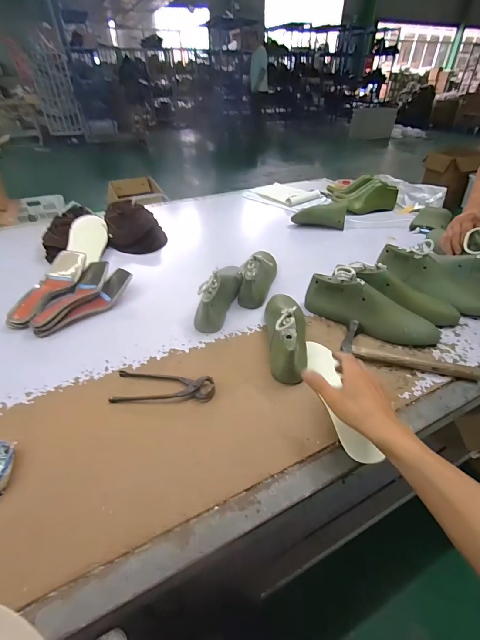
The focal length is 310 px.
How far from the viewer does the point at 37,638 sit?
0.248 metres

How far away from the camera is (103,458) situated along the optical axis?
0.444 m

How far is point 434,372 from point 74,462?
0.580 metres

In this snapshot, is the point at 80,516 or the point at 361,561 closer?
the point at 80,516

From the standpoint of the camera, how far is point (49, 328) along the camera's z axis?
0.634 metres

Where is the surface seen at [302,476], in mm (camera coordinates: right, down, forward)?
(82, 205, 411)

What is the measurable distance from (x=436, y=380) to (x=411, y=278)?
11.78 inches

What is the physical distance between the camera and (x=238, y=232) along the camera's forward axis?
1180 mm

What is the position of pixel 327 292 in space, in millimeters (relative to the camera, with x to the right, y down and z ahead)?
(184, -57, 663)

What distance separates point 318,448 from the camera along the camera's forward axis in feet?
1.459

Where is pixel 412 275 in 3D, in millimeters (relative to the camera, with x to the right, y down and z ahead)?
(409, -106, 744)

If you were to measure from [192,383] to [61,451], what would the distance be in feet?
0.677

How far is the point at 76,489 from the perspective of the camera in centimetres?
41.2

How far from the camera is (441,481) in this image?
0.998ft

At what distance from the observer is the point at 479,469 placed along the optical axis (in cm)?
107.7

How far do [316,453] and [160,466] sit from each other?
0.223 m

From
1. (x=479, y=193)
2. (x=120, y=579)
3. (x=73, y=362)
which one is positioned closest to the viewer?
(x=120, y=579)

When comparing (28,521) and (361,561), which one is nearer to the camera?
(28,521)

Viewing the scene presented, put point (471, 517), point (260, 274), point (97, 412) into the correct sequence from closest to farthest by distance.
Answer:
point (471, 517)
point (97, 412)
point (260, 274)

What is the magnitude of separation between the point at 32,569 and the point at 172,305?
510 millimetres

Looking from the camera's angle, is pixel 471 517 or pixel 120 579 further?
pixel 120 579

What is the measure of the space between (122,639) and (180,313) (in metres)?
0.527

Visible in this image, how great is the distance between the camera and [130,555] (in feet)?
1.145
